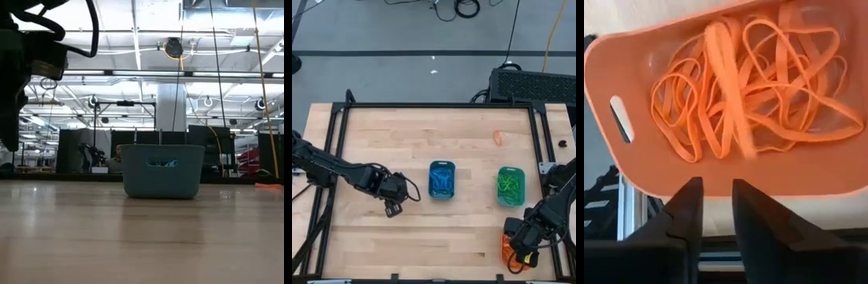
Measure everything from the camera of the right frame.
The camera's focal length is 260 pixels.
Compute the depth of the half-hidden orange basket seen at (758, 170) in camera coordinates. About 0.168 m
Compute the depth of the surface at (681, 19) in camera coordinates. About 0.133 m
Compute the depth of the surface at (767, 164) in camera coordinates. About 0.171 m
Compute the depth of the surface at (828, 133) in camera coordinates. About 0.171 m
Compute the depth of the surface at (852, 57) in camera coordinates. About 0.155 m
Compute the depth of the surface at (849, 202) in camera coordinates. About 0.212 m
